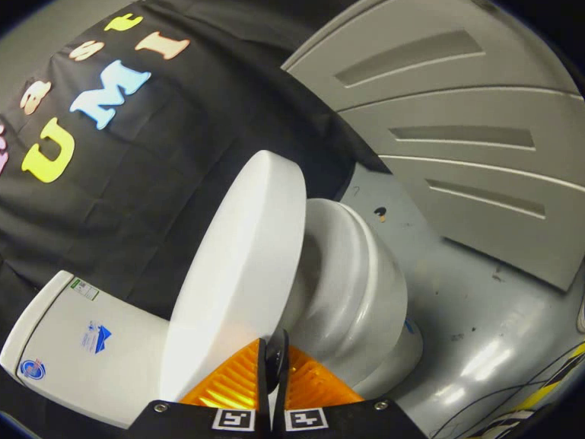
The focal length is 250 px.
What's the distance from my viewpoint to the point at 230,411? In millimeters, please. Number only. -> 57
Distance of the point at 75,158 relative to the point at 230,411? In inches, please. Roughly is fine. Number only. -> 47
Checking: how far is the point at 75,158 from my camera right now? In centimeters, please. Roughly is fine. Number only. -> 74
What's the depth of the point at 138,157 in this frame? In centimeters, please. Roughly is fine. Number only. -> 81
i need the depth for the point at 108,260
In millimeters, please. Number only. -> 821
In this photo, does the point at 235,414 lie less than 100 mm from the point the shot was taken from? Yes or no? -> yes
